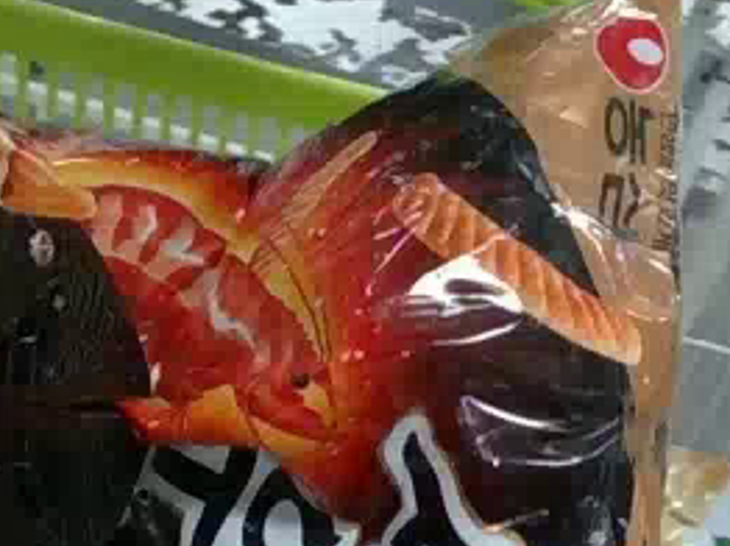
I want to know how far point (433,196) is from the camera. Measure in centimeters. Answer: Roughly 17.8 centimeters.
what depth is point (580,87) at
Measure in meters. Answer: Estimated at 0.182 meters.
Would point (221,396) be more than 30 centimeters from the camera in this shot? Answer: No
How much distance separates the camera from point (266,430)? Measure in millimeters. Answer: The camera is 174 millimeters from point (266,430).
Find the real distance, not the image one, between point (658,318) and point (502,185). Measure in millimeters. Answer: Estimated: 33 millimeters.
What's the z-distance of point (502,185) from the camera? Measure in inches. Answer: 7.0 inches, roughly.
